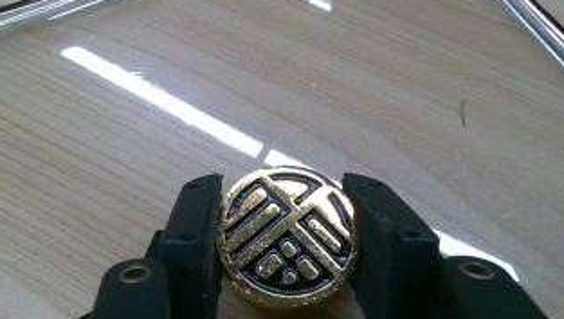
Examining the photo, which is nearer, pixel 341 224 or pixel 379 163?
pixel 341 224

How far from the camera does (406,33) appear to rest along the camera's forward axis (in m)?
0.154

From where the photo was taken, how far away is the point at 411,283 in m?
0.070

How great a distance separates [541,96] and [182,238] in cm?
13.5

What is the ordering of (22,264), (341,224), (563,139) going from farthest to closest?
(563,139), (22,264), (341,224)

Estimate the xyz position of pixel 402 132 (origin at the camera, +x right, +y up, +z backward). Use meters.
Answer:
(0.040, 0.009, -0.135)

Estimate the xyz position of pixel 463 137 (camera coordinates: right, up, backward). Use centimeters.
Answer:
(6.0, 0.7, -13.5)

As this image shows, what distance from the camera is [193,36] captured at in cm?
14.8

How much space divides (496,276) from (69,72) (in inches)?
5.66

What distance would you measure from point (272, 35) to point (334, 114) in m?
0.041

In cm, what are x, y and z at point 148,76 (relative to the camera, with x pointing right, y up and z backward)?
(-4.8, 3.0, -14.0)

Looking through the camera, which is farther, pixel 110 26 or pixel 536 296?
pixel 110 26

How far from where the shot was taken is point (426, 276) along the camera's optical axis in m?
0.070

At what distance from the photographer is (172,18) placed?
0.499 feet

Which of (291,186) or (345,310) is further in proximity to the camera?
(345,310)

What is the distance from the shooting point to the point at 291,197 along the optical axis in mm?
86

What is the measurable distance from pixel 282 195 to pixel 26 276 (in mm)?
82

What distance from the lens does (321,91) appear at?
0.140 m

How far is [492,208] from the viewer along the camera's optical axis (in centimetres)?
12.4

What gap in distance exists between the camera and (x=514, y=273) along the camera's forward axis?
0.116 m

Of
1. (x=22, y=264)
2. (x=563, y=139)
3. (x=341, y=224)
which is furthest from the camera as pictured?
(x=563, y=139)

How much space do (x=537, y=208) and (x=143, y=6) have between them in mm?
156

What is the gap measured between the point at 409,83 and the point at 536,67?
0.152 feet
